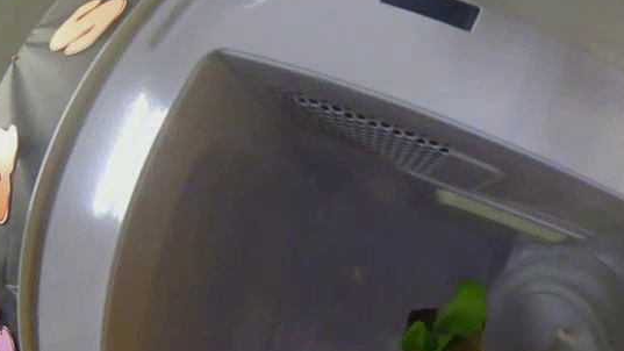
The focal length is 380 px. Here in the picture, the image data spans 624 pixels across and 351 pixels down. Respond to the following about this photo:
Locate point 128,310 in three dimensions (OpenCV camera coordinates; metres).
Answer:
(-0.051, 0.035, 0.085)

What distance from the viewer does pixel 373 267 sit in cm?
26.3

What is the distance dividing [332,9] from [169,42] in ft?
0.13

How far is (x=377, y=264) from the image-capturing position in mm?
262

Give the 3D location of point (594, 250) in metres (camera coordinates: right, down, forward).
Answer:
(0.128, 0.037, 0.136)

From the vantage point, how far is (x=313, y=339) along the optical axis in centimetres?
26.2

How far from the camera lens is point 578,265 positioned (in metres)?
0.14

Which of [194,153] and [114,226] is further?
[194,153]

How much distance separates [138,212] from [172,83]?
0.110 feet

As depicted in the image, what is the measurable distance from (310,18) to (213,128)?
0.04 m

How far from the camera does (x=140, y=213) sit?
0.275ft

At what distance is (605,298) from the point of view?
0.12 m

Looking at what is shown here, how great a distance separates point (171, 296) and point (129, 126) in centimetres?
6.0

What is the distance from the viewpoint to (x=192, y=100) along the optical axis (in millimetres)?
88

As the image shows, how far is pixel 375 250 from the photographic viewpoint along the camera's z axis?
0.26 metres

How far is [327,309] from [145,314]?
0.19 meters

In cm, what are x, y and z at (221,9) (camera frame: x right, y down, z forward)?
(-2.6, -4.7, 8.5)

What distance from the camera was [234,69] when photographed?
0.318 ft

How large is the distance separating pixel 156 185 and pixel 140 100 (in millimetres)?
23
